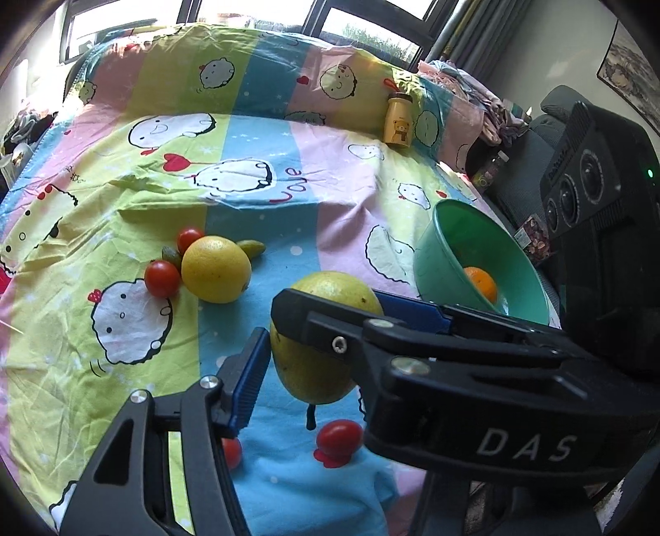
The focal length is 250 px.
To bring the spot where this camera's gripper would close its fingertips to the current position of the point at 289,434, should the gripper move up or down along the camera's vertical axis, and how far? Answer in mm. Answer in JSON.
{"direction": "down", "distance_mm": 83}

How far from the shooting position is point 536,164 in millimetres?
593

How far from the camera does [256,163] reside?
310 mm

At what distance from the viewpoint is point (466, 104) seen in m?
0.57

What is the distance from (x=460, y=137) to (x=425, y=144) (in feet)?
0.46

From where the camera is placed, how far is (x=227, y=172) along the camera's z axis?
0.913ft

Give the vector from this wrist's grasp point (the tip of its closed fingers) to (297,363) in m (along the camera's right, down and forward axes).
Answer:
(-0.014, 0.003, -0.033)

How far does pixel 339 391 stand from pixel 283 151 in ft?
1.16

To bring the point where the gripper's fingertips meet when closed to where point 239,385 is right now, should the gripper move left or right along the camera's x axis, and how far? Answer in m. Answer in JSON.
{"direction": "left", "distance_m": 0.029}

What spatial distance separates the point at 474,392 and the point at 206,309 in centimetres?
20.5

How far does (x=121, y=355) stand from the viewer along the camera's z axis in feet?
0.43

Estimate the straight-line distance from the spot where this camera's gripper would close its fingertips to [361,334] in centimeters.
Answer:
6.4

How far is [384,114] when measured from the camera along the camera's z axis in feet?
1.77

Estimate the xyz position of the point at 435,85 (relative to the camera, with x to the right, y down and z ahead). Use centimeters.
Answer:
(31.2, -55.0, 55.9)

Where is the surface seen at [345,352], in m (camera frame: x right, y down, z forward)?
(0.004, 0.023, 0.069)

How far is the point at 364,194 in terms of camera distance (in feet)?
1.02

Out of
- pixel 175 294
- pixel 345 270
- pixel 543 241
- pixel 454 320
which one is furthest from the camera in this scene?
pixel 543 241

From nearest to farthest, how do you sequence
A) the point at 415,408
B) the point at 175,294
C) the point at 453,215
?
1. the point at 415,408
2. the point at 175,294
3. the point at 453,215

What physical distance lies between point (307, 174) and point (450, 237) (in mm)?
228

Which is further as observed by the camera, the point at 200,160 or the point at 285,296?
the point at 200,160

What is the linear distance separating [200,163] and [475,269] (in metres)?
0.38

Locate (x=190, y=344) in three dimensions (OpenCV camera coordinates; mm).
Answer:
(-110, 59, 170)

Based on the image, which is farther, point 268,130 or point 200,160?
point 268,130

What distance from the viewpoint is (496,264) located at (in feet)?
1.09

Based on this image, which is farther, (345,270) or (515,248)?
(515,248)

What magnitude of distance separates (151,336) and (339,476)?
172mm

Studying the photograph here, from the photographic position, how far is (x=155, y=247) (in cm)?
19.8
